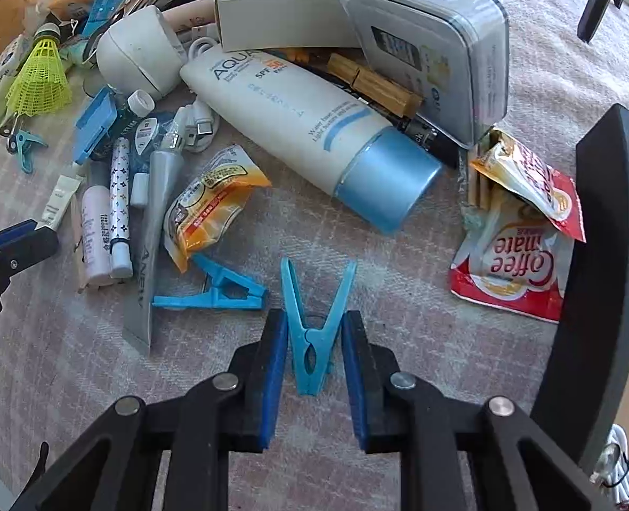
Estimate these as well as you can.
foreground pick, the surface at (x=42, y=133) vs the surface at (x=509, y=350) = The surface at (x=509, y=350)
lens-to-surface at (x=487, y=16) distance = 3 inches
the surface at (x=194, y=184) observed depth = 5 inches
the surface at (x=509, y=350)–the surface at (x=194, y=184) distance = 6 inches
